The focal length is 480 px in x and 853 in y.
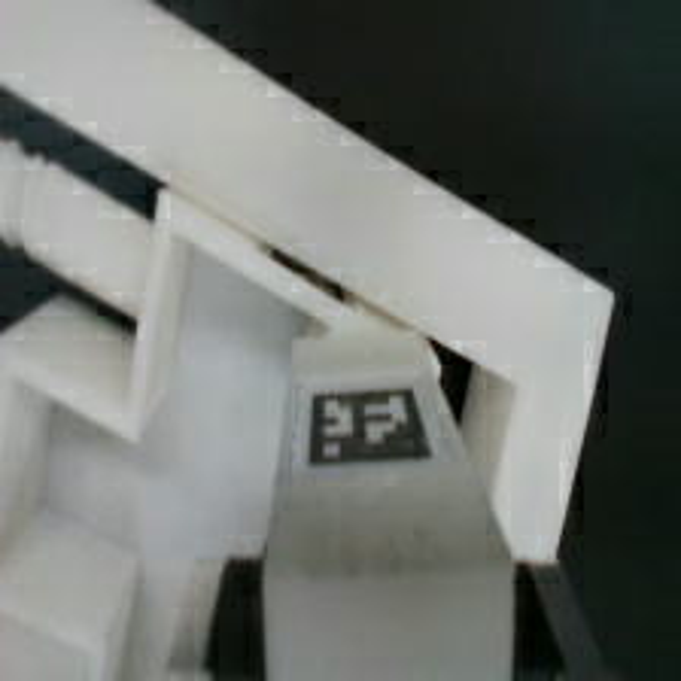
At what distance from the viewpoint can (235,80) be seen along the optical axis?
11.1cm

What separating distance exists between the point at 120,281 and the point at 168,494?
4.3 centimetres

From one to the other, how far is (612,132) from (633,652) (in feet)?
0.33

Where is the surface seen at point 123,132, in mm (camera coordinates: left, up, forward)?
(51, 26, 111)

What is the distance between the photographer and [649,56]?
14.5 centimetres

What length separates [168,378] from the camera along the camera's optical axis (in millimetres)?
144

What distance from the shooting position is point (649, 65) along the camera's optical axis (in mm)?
145

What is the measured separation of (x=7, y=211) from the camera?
12.3 centimetres

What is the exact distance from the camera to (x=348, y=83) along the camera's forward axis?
14.0 cm

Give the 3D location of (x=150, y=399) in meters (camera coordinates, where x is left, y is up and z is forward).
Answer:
(0.051, -0.010, 0.127)

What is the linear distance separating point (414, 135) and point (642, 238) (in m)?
0.07

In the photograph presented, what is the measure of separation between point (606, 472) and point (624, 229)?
0.04m

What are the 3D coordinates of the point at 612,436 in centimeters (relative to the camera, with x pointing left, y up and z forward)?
(-8.8, -1.9, 15.8)

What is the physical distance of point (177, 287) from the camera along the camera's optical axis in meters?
0.13

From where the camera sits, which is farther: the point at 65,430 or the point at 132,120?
the point at 65,430

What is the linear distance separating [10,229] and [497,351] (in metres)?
0.13

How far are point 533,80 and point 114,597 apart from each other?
5.85 inches

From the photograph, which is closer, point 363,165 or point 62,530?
point 363,165

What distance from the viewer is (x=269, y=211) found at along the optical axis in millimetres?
115

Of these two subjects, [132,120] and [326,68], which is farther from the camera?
[326,68]

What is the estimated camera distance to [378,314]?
0.12 m
